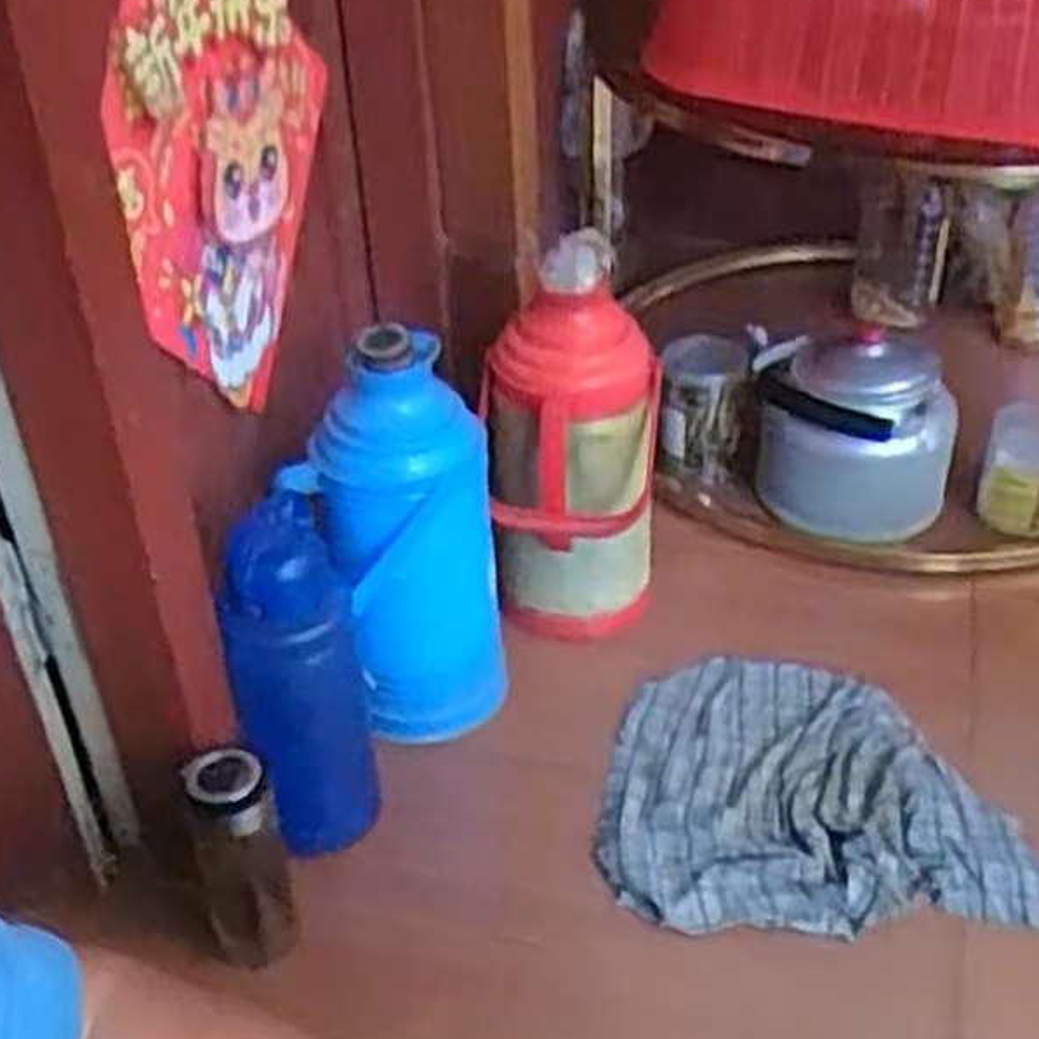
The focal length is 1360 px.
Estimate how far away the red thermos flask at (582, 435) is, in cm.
126.4
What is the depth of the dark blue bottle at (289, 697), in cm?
109.5
